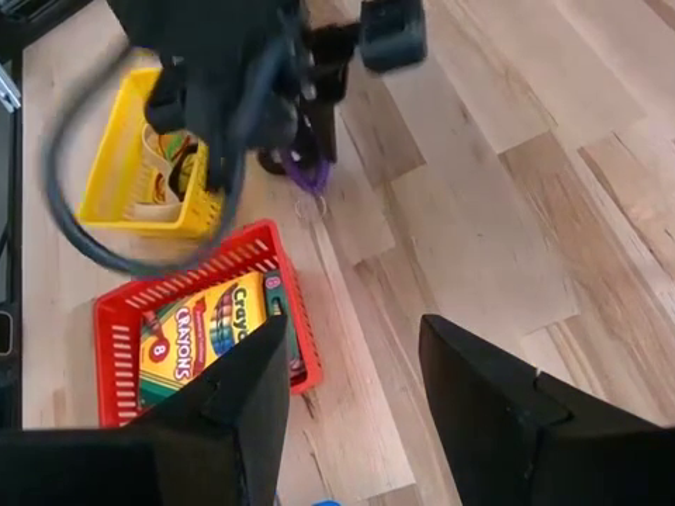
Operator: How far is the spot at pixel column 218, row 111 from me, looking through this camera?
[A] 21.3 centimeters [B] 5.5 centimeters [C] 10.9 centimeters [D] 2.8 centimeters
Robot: A
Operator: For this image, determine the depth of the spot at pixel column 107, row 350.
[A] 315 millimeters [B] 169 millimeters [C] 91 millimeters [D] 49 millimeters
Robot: A
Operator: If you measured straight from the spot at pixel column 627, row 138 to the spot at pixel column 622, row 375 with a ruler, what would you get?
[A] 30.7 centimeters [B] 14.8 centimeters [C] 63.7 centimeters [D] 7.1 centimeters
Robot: B
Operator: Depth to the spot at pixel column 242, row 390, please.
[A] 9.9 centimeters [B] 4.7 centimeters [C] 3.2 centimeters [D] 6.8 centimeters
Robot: D
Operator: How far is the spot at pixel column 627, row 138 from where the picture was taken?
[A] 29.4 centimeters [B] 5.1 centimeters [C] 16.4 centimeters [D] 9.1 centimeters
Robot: A
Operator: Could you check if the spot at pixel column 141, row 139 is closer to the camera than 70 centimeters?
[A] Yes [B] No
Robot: A
